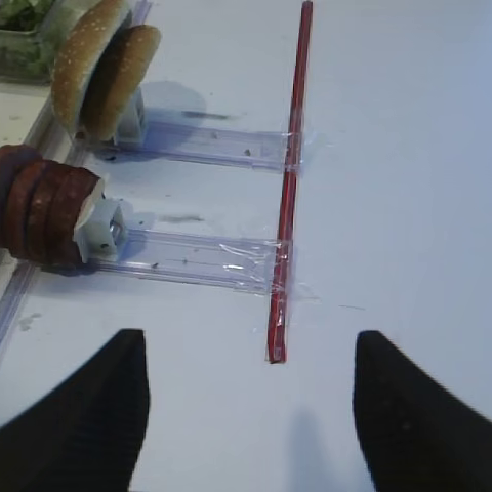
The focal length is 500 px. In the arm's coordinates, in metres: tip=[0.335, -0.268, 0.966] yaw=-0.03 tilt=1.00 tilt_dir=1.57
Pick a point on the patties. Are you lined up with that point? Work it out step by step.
Patties: pixel (29, 205)
Going straight down, the gripper lands at: (263, 491)
Error right in the image ≈ -0.132 m
Error up in the image ≈ 0.139 m
Image right, in the arm's axes = (cos(yaw), sin(yaw)) = (cos(-0.03), sin(-0.03)) = (1.000, -0.030)
Image up, in the arm's axes = (-sin(yaw), cos(yaw)) = (0.030, 1.000)
Move = error right * image right + error up * image up = -0.132 * (1.000, -0.030) + 0.139 * (0.030, 1.000) = (-0.128, 0.143) m
New position = tip + move = (0.335, -0.268) + (-0.128, 0.143) = (0.207, -0.125) m
Length of the move = sqrt((-0.128)^2 + 0.143^2) = 0.192 m
Lined up (within 0.02 m)? 0.192 >= 0.02, so no
